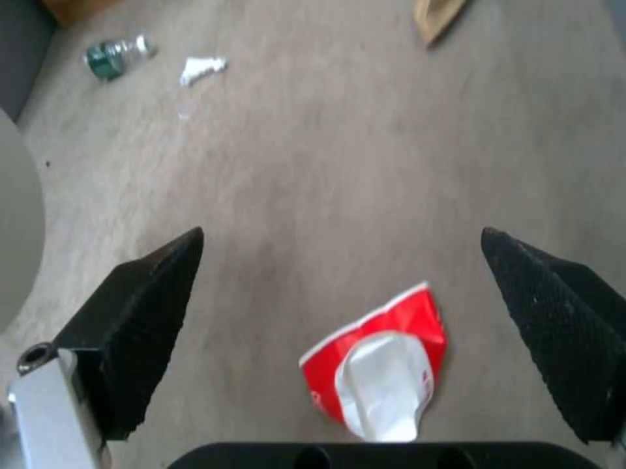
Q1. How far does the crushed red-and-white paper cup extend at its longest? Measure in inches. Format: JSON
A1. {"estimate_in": 5.2}

